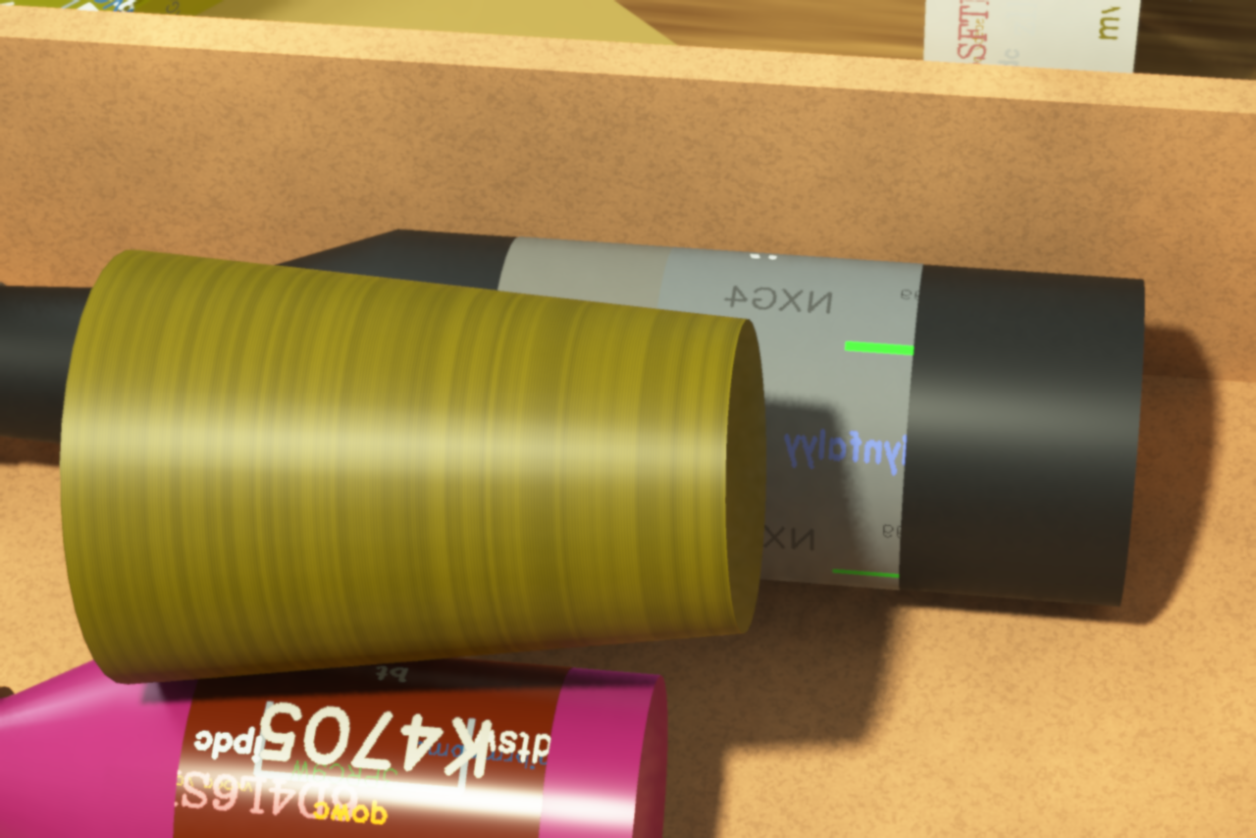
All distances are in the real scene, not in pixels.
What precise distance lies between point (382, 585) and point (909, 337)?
0.402 feet

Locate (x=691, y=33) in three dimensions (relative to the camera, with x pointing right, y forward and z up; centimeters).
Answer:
(1.4, 73.0, 8.5)

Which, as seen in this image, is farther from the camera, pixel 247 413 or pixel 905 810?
pixel 905 810

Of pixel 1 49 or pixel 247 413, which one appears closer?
pixel 247 413

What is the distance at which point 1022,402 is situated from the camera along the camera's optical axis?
57.3 cm

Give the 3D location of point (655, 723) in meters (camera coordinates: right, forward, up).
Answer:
(0.005, 0.552, -0.051)

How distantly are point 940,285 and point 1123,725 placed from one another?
0.09 m

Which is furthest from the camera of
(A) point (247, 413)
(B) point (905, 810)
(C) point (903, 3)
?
(C) point (903, 3)

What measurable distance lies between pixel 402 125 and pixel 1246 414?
6.84 inches

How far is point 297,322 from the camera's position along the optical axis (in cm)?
50.8

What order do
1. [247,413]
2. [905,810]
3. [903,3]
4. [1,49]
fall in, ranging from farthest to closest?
[903,3] > [1,49] > [905,810] > [247,413]

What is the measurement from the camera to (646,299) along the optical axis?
1.926ft

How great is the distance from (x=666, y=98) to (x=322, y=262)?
7.1 cm

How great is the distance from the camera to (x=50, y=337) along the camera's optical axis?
0.61 m

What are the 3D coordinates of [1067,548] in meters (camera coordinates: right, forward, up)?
(0.077, 0.579, -0.023)

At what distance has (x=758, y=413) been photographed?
0.53 m

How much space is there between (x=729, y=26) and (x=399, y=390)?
251 mm

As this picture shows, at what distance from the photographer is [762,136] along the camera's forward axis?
0.62m

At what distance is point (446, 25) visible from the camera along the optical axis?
2.402 ft

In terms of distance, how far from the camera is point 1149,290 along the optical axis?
633mm

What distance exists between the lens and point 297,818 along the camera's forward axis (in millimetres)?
533

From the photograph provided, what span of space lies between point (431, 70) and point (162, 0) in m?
0.13

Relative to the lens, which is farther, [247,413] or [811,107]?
[811,107]
